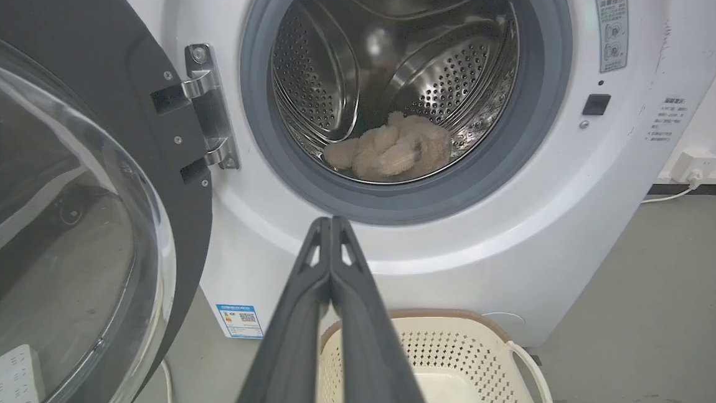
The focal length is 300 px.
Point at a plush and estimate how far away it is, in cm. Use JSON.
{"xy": [400, 151], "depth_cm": 49.3}
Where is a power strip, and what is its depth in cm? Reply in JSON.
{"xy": [9, 377], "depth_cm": 22.4}
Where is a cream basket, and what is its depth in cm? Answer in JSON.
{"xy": [460, 349], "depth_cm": 51.7}
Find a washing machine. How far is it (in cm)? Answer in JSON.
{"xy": [150, 106], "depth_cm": 25.6}
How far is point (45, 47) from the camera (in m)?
0.185
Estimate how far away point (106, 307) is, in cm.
27.5
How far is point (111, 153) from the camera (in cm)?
17.7
